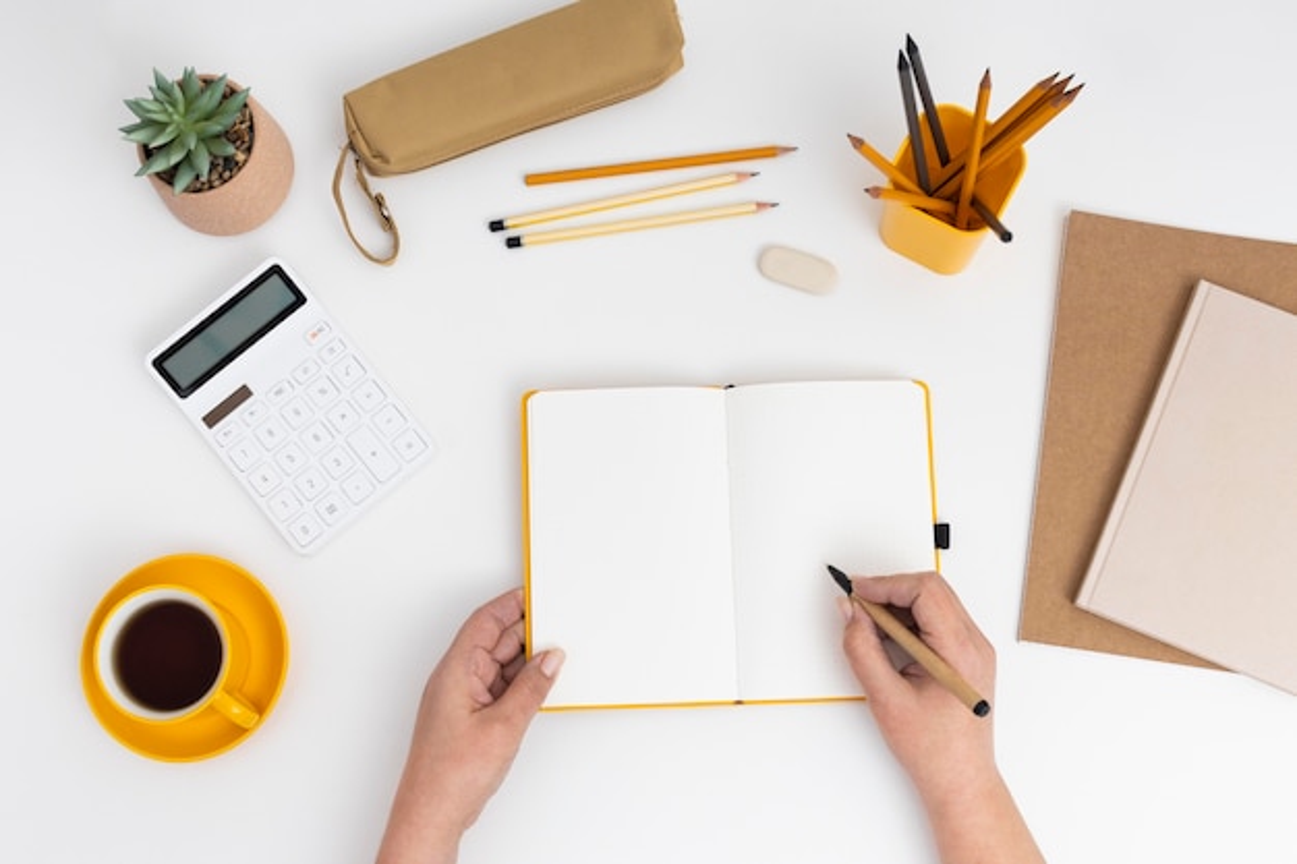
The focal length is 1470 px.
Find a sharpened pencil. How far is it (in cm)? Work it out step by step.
Position in the image: (639, 224)
Edge pixels: (506, 243), (777, 206)
Size in the image = sqrt((777 - 506)^2 + (243 - 206)^2) = 274 px
True size: about 18.2 cm
Depth = focal length * true size / size in the image = 1470 * 18.2 / 274 = 97.6 cm
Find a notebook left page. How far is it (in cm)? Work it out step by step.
Position in the image: (632, 545)
Edge pixels: (616, 392), (645, 703)
Size in the image = sqrt((645 - 616)^2 + (703 - 392)^2) = 312 px
True size: about 19.8 cm
Depth = focal length * true size / size in the image = 1470 * 19.8 / 312 = 93.3 cm
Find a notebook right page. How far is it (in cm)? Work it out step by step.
Position in the image: (819, 519)
Edge pixels: (777, 697), (856, 382)
Size in the image = sqrt((856 - 777)^2 + (697 - 382)^2) = 325 px
True size: about 20.6 cm
Depth = focal length * true size / size in the image = 1470 * 20.6 / 325 = 93.2 cm
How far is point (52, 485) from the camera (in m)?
0.96
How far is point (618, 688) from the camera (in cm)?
92.4
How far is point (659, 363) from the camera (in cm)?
97.2
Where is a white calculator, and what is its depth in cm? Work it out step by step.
Position in the image: (291, 405)
Edge pixels: (208, 307), (371, 504)
Size in the image = sqrt((371 - 208)^2 + (504 - 307)^2) = 256 px
True size: about 16.6 cm
Depth = focal length * true size / size in the image = 1470 * 16.6 / 256 = 95.3 cm
